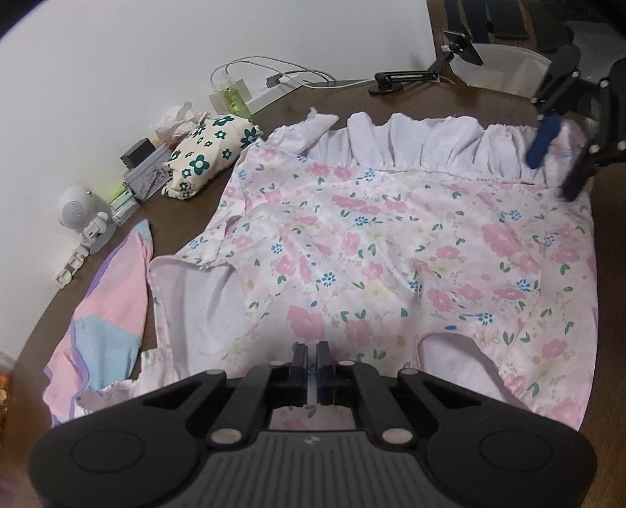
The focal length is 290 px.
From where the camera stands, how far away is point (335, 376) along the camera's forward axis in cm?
10.8

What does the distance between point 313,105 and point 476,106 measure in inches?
10.94

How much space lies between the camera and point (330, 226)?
0.215 metres

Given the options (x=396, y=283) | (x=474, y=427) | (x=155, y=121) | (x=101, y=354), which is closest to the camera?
(x=474, y=427)

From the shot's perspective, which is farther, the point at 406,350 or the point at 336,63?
the point at 336,63

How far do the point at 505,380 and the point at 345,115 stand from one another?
0.391m

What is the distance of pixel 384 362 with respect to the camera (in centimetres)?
15.6

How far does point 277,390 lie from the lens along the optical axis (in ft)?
0.318

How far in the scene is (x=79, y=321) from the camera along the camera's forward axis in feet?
0.865

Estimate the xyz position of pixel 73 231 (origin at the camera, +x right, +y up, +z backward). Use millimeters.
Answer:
(-476, 102, -428)

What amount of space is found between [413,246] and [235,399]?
15.6 centimetres

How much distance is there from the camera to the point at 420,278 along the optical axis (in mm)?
173

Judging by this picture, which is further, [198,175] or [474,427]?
[198,175]

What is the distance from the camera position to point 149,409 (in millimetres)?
64

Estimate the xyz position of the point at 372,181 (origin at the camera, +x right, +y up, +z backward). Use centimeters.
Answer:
(5.1, 8.7, -23.6)

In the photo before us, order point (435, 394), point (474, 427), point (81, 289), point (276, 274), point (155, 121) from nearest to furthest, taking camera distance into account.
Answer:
1. point (474, 427)
2. point (435, 394)
3. point (276, 274)
4. point (81, 289)
5. point (155, 121)

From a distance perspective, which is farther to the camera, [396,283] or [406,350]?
[396,283]

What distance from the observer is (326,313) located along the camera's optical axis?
0.175 m

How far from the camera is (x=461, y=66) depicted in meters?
0.501

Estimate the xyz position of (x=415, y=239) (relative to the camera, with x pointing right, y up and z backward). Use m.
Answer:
(0.071, 0.030, -0.193)

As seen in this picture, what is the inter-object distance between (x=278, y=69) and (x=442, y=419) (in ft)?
2.439

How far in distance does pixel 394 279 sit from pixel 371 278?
15 millimetres

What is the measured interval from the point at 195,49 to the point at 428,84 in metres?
0.468
